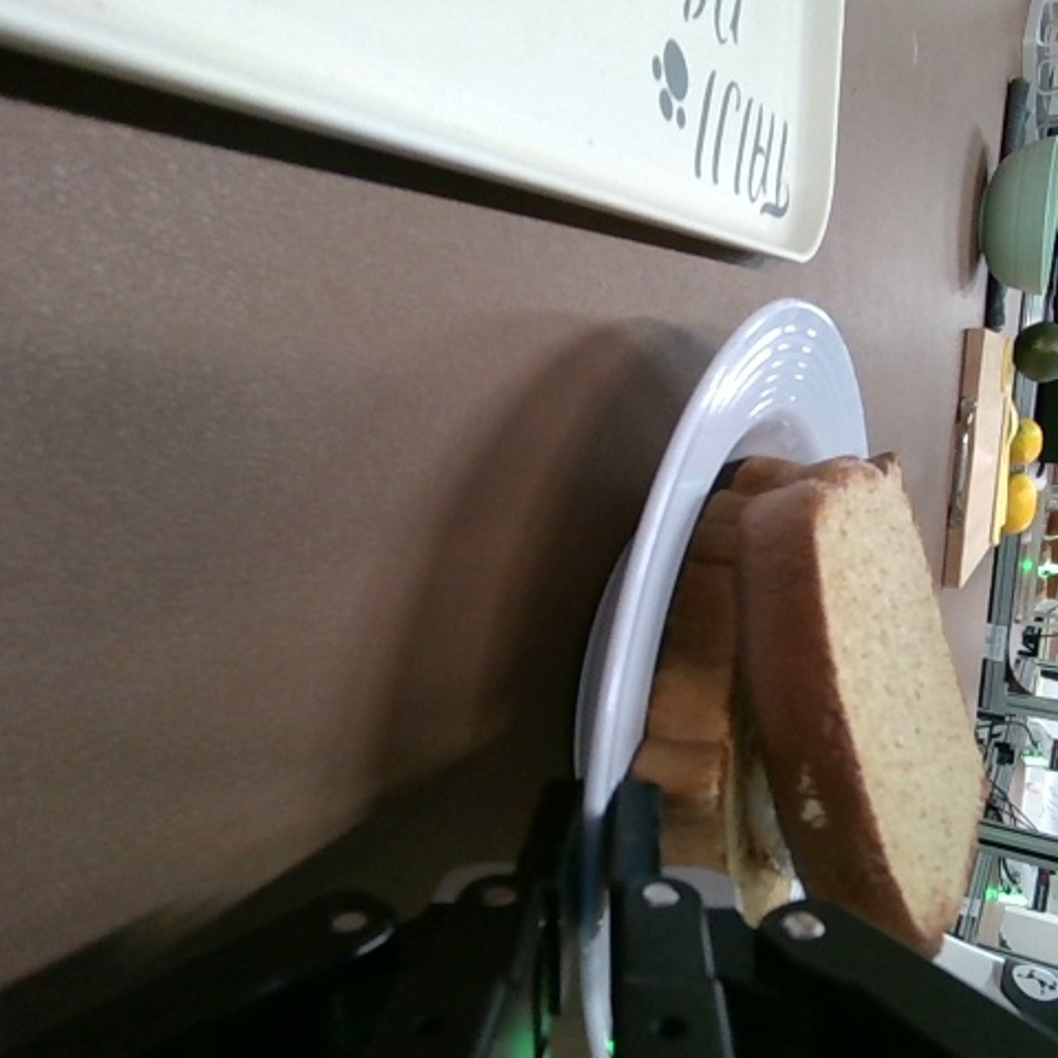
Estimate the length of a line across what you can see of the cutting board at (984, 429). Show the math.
Real size ≈ 24.2 cm
Opposite edges: (966, 580), (996, 333)
Apparent size = √((996 − 966)² + (580 − 333)²) = 249 px
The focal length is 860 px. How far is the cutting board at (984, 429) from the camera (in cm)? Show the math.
Depth = focal length × real size ÷ apparent size = 860 × 24.2 ÷ 249 = 83.6 cm
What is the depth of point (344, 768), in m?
0.141
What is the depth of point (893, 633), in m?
0.197
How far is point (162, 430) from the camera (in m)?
0.107
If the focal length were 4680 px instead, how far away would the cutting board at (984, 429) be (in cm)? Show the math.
Depth = focal length × real size ÷ apparent size = 4680 × 24.2 ÷ 249 = 454.8 cm
